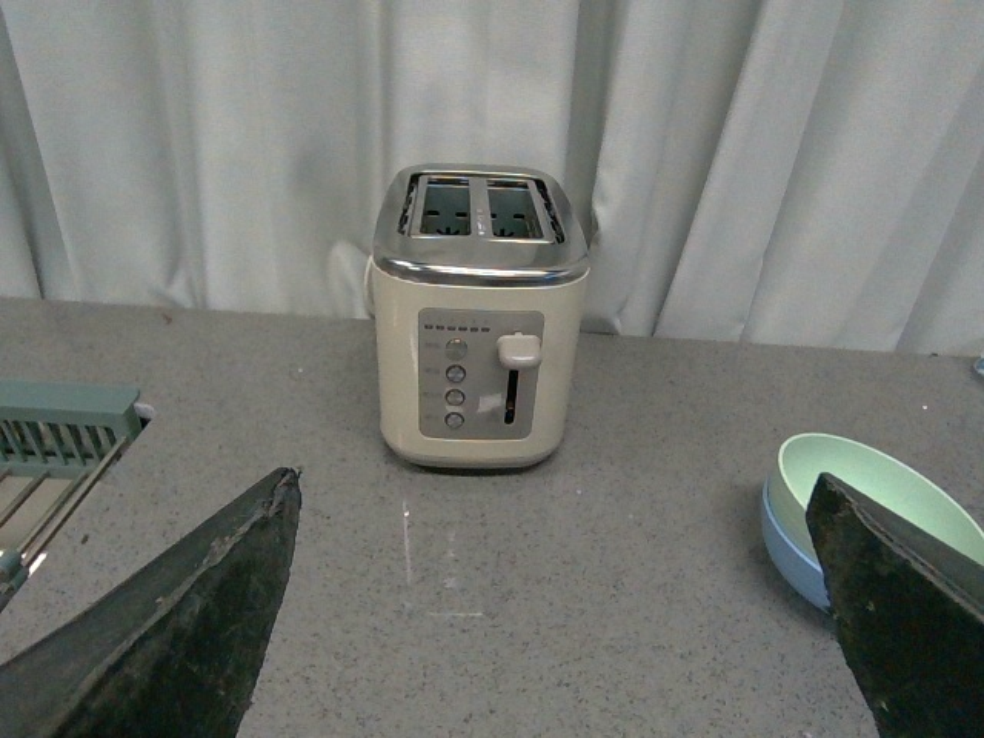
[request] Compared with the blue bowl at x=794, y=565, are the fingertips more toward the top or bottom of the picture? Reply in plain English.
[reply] The fingertips are nearer the top of the picture than the blue bowl at x=794, y=565.
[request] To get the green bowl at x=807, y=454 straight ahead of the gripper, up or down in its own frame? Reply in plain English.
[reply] For pointing at the green bowl at x=807, y=454, the required vertical shift in the gripper frame is down.
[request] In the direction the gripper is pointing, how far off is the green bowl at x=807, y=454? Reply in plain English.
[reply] The forward distance from the fingertips along the approach axis to the green bowl at x=807, y=454 is 27.0 centimeters.
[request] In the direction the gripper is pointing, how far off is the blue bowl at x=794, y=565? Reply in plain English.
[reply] The forward distance from the fingertips along the approach axis to the blue bowl at x=794, y=565 is 19.5 centimeters.
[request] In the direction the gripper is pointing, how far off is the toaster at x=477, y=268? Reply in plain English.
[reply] The forward distance from the fingertips along the approach axis to the toaster at x=477, y=268 is 29.7 centimeters.
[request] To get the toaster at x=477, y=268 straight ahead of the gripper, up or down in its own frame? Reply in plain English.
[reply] For pointing at the toaster at x=477, y=268, the required vertical shift in the gripper frame is down.
